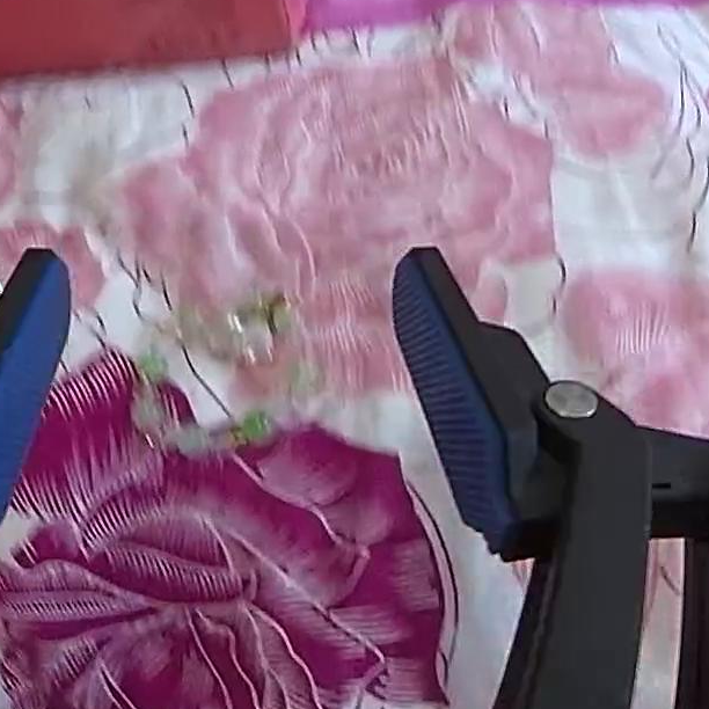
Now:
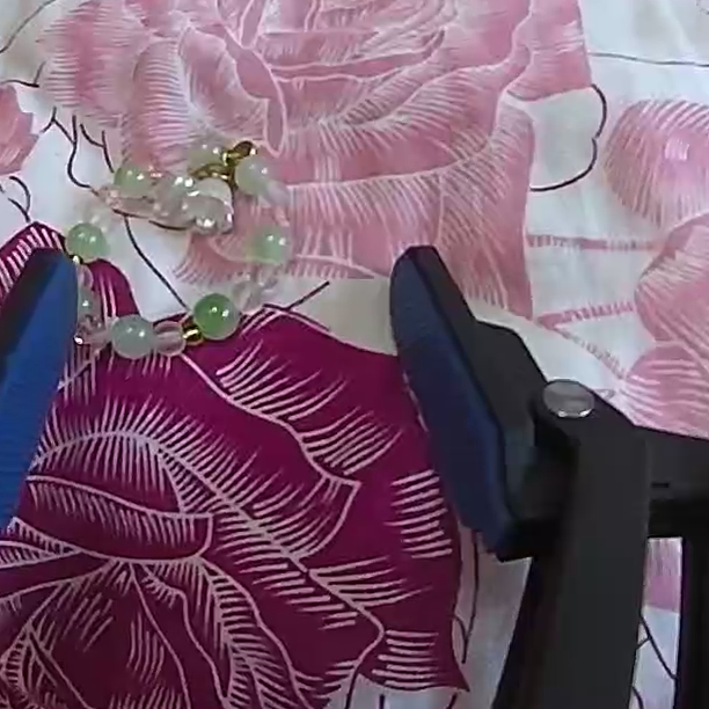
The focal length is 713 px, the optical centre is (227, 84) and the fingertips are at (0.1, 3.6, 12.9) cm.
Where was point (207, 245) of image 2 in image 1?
[250, 372]
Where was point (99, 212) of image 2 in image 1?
[162, 342]
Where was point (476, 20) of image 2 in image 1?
[467, 197]
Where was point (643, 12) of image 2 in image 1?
[603, 192]
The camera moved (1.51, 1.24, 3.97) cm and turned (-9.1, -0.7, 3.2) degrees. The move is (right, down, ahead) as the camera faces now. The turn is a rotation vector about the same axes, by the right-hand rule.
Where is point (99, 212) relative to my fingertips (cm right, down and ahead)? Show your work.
Same point in image 1: (162, 342)
Lens distortion: small
Corrected for the turn = (162, 342) rotated by (9.1, 0.7, -3.2) degrees = (184, 223)
Shift in x = 184 - 99 = 85 px
Pixels from centre = 184 - 227 = -43 px
Depth = (focal length * move right - pixels from centre * move ahead) / shift = (713 * 1.51 - (-43) * 3.97) / 85 = (1076.63 - (-170.71)) / 85 = 1247.34 / 85 = 14.7 cm
Right of the camera = (x - centre x) * depth / focal length = (99 - 227) * 14.7 / 713 = -2.6 cm
Down from the camera = (y - centre y) * depth / focal length = (212 - 84) * 14.7 / 713 = 2.6 cm
From the fingertips = (right, down, depth) - fingertips = (-2.6, 2.6, 14.7) - (0.1, 3.6, 12.9) = (-2.7, -1.0, 1.8) cm
Would the fingertips close on that exact spot? no
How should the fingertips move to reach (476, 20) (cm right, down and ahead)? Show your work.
Same point in image 1: (467, 197)
Lens distortion: too large to triangulate
Estimated depth: about 15.2 cm
Right of the camera: about 5.6 cm
Down from the camera: about -1.4 cm
From the fingertips = (right, down, depth) - fingertips = (5.6, -1.4, 15.2) - (0.1, 3.6, 12.9) = (5.5, -5.0, 2.3) cm
Would the fingertips close on that exact spot? no
